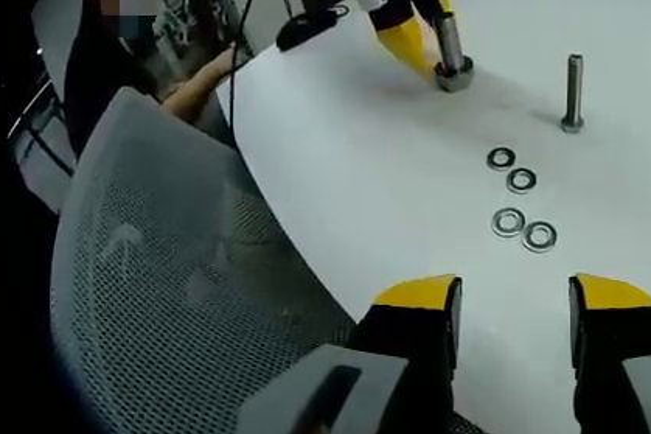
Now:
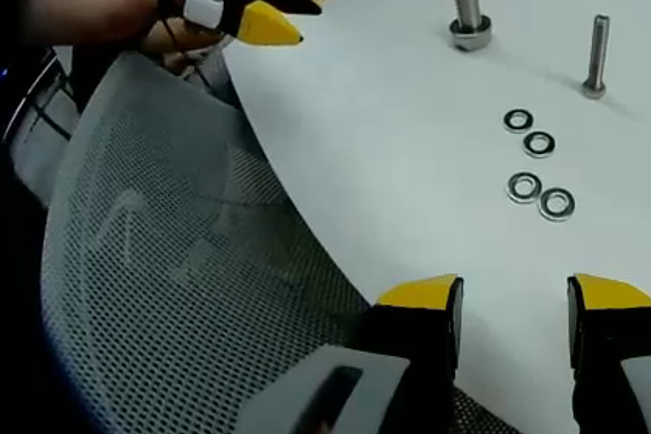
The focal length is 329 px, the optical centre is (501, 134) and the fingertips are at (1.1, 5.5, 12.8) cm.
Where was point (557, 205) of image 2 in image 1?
[540, 238]
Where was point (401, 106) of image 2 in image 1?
[388, 148]
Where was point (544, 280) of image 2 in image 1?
[535, 307]
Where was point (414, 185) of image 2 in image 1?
[403, 224]
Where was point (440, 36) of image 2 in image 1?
[424, 77]
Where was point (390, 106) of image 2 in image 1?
[378, 148]
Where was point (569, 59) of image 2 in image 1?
[548, 95]
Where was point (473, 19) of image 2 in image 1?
[455, 60]
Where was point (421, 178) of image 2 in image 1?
[410, 216]
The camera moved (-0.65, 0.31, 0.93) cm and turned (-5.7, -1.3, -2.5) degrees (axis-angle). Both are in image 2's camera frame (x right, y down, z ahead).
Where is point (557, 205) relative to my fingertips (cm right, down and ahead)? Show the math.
Match in image 1: (540, 238)
Lens distortion: small
Corrected for the turn = (540, 238) rotated by (5.7, 1.3, 2.5) degrees = (543, 205)
Shift in x = 543 - 557 = -14 px
Pixels from centre = 543 - 501 = 42 px
Depth = (focal length * move right - pixels from centre * move ahead) / shift = (329 * (-0.65) - 42 * 0.93) / (-14) = (-213.85 - 39.06) / (-14) = -252.91 / (-14) = 18.1 cm
Right of the camera: about 3.2 cm
Down from the camera: about 4.0 cm
Offset = (right, down, depth) - fingertips = (3.2, 4.0, 18.1) - (1.1, 5.5, 12.8) = (2.1, -1.5, 5.3) cm
If I closed now, would that point be between the fingertips? no
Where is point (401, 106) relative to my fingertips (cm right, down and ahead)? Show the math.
Match in image 1: (388, 148)
Lens distortion: small
Corrected for the turn = (388, 148) rotated by (5.7, 1.3, 2.5) degrees = (396, 111)
Shift in x = 396 - 401 = -5 px, too small to triangulate
Depth by eye: about 24.0 cm
Right of the camera: about -7.5 cm
Down from the camera: about -2.1 cm
Offset = (right, down, depth) - fingertips = (-7.5, -2.1, 24.0) - (1.1, 5.5, 12.8) = (-8.6, -7.6, 11.2) cm
If I closed now, would that point be between the fingertips? no
